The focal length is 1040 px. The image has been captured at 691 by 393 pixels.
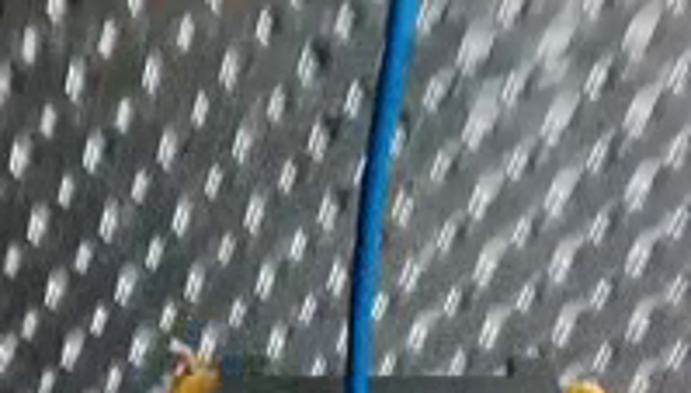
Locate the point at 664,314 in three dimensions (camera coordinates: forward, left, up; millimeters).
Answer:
(279, -86, -32)

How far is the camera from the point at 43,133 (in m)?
0.278

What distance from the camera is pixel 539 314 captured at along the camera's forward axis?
0.928 feet

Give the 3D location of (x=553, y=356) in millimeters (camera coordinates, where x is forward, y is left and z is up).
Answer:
(287, -58, -44)

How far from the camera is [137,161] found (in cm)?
27.8

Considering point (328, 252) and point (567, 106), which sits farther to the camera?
point (328, 252)

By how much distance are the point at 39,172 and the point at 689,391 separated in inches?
7.37

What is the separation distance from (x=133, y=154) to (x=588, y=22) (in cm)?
12.0

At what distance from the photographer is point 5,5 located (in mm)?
266

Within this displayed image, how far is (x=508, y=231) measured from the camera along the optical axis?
0.275 metres

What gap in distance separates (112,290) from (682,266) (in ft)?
0.510

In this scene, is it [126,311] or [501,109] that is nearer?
[501,109]

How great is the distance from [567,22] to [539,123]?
0.084 feet

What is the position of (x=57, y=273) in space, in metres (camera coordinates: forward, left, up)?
(0.292, 0.080, -0.021)

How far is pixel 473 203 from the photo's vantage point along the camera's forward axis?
0.273 metres

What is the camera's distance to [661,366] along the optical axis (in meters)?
0.285

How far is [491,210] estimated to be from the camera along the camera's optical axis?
27.3cm

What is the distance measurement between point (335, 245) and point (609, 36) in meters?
0.088

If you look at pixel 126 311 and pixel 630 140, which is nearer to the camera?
pixel 630 140

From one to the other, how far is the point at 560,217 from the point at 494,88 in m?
0.039

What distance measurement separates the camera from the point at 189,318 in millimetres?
293
